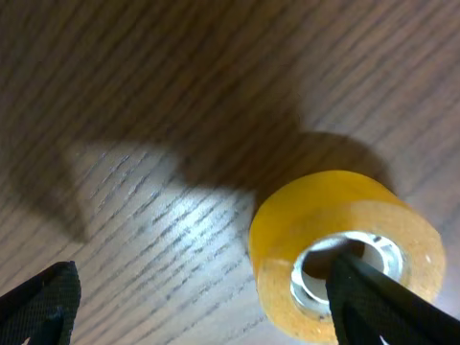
### As seen by the hand camera, should the hand move up or down to line up on the yellow tape roll?
[a] down
[b] up
[b]

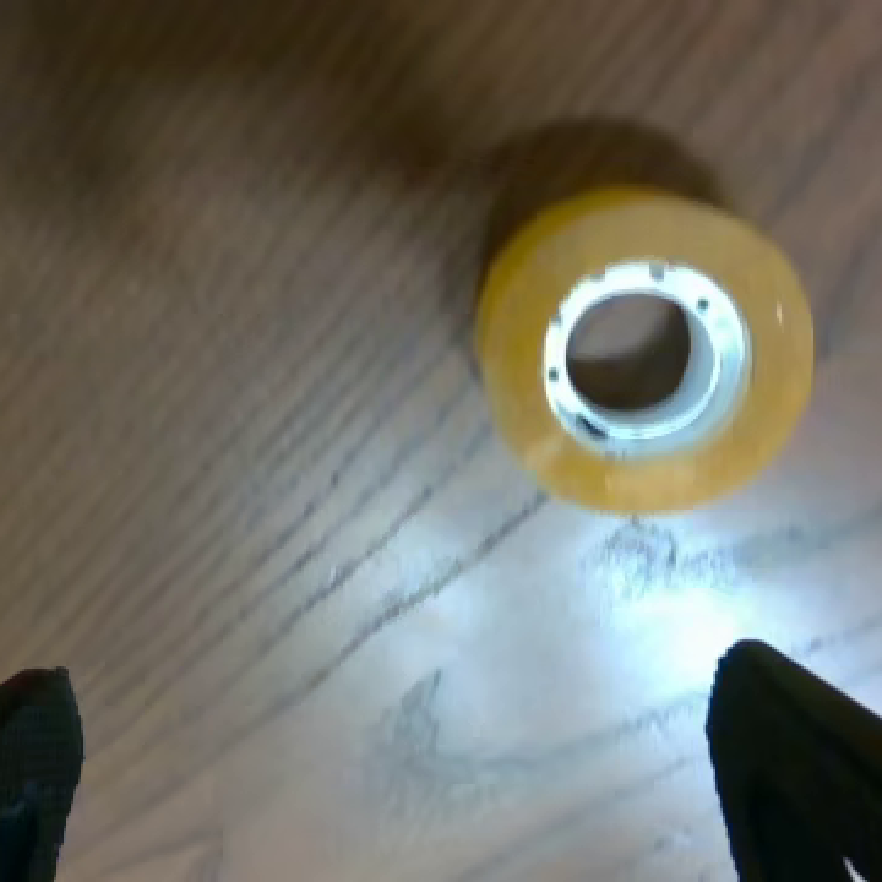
### As seen by the hand camera, should the hand move up or down to line up on the yellow tape roll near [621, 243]?
[a] up
[b] down
[a]

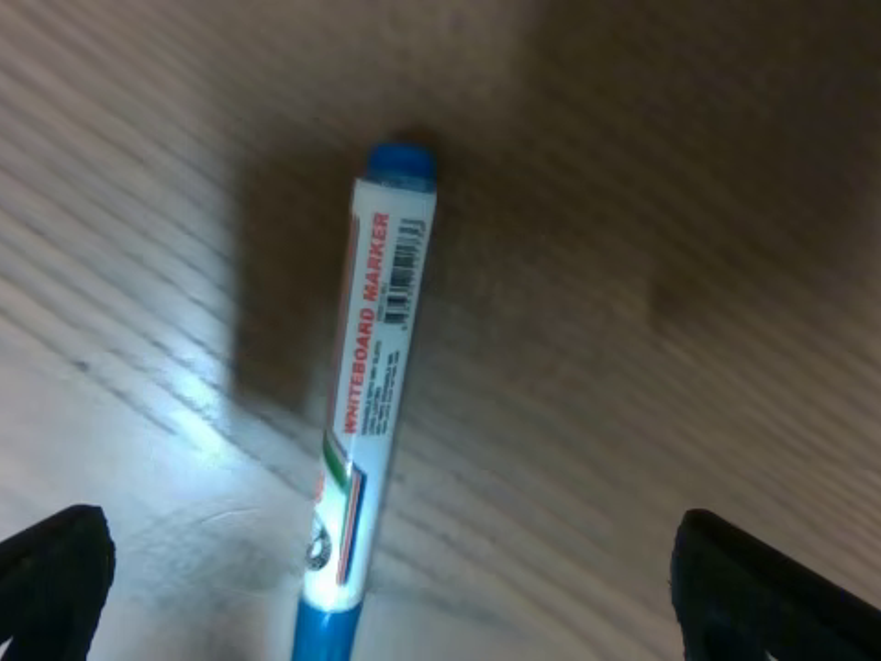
### As seen by the hand camera, should the hand move up or down to line up on the blue-capped white marker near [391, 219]?
[a] down
[b] up
[b]

